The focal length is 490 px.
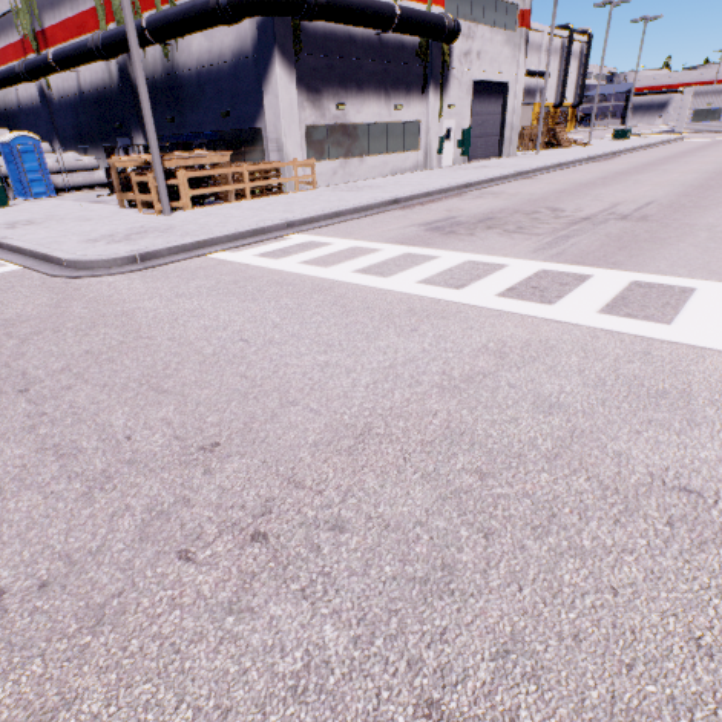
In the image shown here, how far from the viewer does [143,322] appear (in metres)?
6.92

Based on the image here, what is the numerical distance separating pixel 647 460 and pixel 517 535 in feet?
4.52

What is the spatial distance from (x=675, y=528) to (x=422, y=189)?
17.3 meters

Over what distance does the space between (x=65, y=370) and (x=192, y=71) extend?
21.8 meters

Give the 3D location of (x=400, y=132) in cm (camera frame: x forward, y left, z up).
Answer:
(2650, -201, 1192)

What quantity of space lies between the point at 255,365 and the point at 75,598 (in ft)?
10.3

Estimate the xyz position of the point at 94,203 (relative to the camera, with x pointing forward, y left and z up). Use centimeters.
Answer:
(2116, 1170, 686)

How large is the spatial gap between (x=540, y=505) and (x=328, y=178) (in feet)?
71.8

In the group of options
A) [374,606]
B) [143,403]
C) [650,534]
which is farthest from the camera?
[143,403]

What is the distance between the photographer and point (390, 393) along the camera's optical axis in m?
4.79

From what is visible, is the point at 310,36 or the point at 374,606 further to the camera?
the point at 310,36

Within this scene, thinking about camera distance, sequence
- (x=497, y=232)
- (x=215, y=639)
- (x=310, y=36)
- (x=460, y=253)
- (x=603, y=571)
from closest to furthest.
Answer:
(x=215, y=639) → (x=603, y=571) → (x=460, y=253) → (x=497, y=232) → (x=310, y=36)

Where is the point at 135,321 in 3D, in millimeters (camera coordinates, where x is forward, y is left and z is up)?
(6988, 3287, 568)

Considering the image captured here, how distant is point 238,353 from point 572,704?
4656mm

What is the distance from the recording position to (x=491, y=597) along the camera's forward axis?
8.66 feet

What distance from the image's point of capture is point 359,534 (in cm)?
307

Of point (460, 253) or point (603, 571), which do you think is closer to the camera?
point (603, 571)

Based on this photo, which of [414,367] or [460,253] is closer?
[414,367]

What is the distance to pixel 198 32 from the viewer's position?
841 inches

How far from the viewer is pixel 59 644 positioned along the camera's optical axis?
238 cm

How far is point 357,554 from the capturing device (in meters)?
2.92

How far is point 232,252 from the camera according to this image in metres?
11.1

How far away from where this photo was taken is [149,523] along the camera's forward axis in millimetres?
3184
